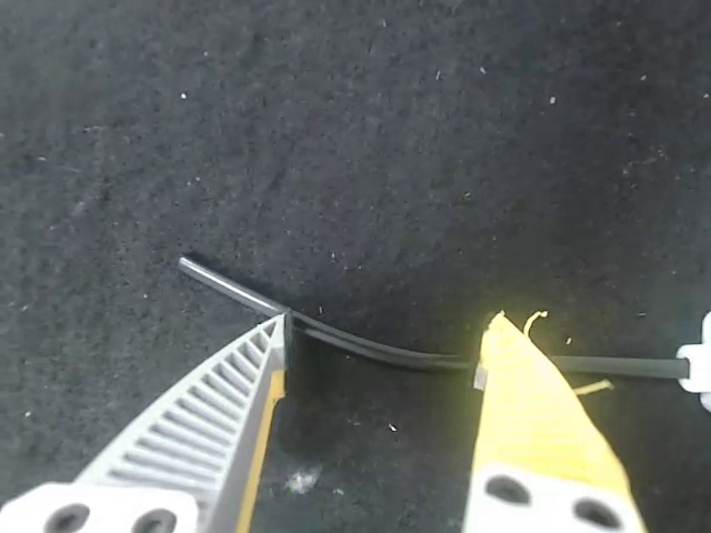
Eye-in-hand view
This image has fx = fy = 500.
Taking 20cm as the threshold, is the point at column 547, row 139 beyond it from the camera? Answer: No.
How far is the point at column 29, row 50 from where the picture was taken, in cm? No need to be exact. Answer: Roughly 12cm.
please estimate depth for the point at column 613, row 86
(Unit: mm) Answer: Roughly 131mm.
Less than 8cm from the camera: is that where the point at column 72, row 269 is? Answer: No.
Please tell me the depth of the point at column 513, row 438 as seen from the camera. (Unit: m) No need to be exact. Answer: Roughly 0.09m.
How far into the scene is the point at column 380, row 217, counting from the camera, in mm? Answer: Roughly 129mm.
